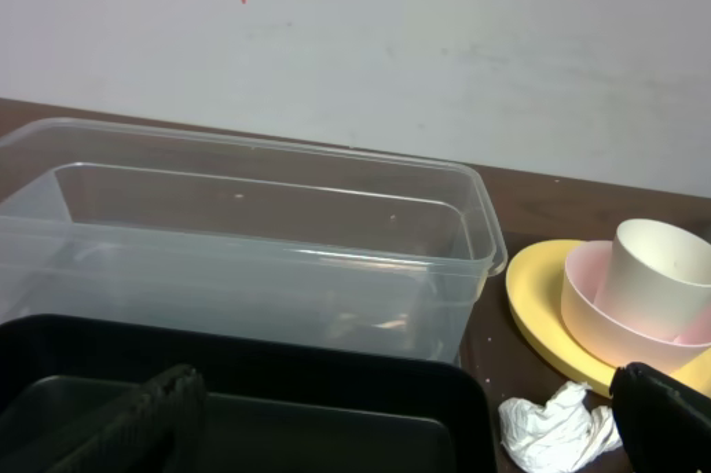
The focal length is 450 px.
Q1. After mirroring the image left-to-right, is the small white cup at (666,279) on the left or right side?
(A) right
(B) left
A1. (B)

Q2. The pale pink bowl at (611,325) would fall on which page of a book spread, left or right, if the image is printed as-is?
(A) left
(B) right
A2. (B)

